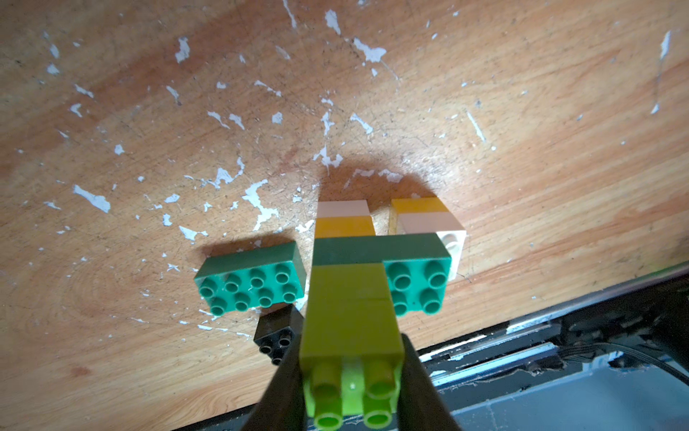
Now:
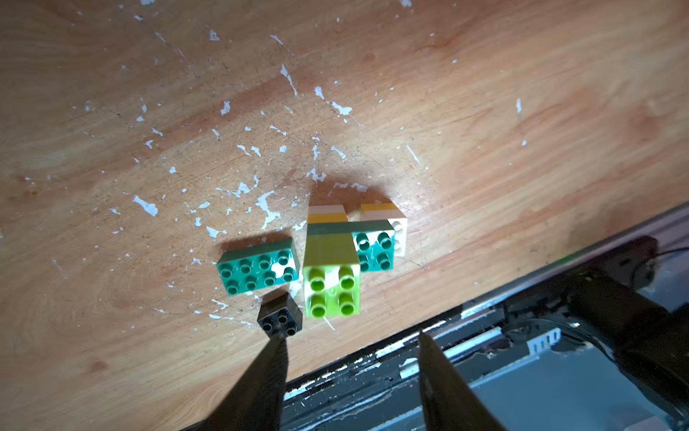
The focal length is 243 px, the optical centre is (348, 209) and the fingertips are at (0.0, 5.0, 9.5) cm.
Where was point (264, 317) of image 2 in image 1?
[262, 337]
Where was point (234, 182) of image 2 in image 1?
[209, 167]
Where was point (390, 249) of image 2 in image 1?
[443, 285]
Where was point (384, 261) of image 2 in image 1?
[430, 302]
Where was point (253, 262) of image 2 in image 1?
[242, 277]
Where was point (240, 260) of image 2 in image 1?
[225, 274]
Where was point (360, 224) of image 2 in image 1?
[394, 242]
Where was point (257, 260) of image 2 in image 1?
[248, 275]
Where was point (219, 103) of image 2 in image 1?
[172, 41]
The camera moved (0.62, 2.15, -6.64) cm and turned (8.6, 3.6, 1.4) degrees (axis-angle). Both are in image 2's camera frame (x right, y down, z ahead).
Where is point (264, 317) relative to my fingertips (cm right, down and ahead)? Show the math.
Same point in image 1: (262, 337)
Lens distortion: small
Corrected for the turn = (262, 337) rotated by (-8.6, -3.6, -1.4) degrees = (239, 395)
Shift in y = 395 - 317 = 78 px
Pixels from centre = 395 - 209 = 186 px
Depth = (focal length * move down - pixels from centre * move ahead) / shift = (243 * 2.15 - 186 * (-6.64)) / 78 = (522.45 - (-1235.04)) / 78 = 1757.49 / 78 = 22.5 cm
Right of the camera ≈ -7.8 cm
Down from the camera ≈ 9.5 cm
Offset = (right, down, depth) - fingertips = (-7.8, 9.5, 22.5) - (0.0, 5.0, 9.5) = (-7.8, 4.5, 13.0) cm
Would closing now pinch that exact spot? no
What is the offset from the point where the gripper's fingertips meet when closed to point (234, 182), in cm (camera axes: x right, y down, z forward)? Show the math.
Same point in image 1: (209, 167)
Lens distortion: small
Corrected for the turn = (209, 167) rotated by (-8.6, -3.6, -1.4) degrees = (189, 207)
Shift in x = 189 - 234 = -45 px
Pixels from centre = 189 - 348 = -159 px
Depth = (focal length * move right - pixels from centre * move ahead) / shift = (243 * 0.62 - (-159) * (-6.64)) / (-45) = (150.66 - 1055.76) / (-45) = -905.1 / (-45) = 20.1 cm
Right of the camera = (x - centre x) * depth / focal length = (234 - 348) * 20.1 / 243 = -9.4 cm
Down from the camera = (y - centre y) * depth / focal length = (182 - 209) * 20.1 / 243 = -2.2 cm
Offset = (right, down, depth) - fingertips = (-9.4, -2.2, 20.1) - (0.0, 5.0, 9.5) = (-9.4, -7.2, 10.6) cm
Would closing now pinch that exact spot? no
